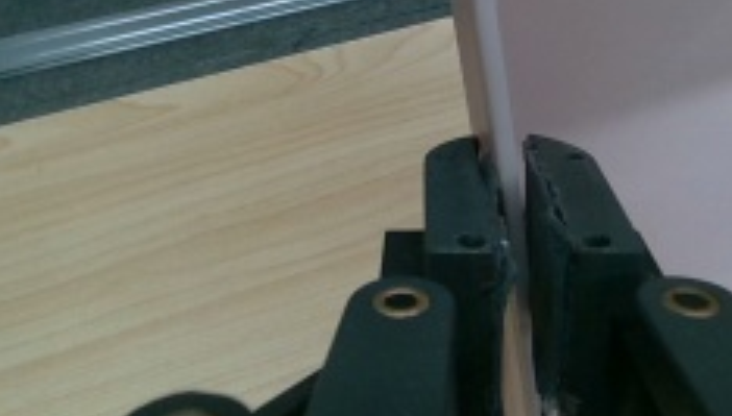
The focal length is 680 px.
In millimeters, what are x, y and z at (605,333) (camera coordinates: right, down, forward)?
(28, 15, 78)

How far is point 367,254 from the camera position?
0.331 metres

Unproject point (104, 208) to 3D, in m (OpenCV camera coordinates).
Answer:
(-0.128, -0.001, 0.349)

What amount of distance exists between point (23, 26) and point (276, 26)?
0.442m

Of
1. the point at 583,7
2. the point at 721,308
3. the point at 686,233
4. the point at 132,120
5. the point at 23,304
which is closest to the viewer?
the point at 721,308

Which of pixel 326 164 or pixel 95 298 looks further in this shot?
pixel 326 164

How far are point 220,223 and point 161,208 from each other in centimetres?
3.2

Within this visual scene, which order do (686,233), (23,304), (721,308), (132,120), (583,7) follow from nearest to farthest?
(721,308), (583,7), (686,233), (23,304), (132,120)

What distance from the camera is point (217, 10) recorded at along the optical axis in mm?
1253

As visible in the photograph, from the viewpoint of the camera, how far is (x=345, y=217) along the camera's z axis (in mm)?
342

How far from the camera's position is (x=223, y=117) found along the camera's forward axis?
37.6cm

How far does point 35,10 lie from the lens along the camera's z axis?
4.121ft

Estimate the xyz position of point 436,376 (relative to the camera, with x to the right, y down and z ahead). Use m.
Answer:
(0.006, 0.015, 0.062)

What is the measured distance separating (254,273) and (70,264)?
86mm

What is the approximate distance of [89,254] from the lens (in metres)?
0.336

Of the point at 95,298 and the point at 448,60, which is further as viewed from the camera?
the point at 448,60

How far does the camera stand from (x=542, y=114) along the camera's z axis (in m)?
0.142

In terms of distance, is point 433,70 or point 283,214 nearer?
point 283,214

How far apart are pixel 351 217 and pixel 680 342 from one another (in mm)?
282

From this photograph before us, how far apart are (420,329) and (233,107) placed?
0.327 meters

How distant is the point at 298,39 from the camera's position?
1224 mm

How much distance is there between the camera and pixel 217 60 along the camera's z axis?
3.969 feet

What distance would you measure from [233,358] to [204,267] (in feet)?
0.155
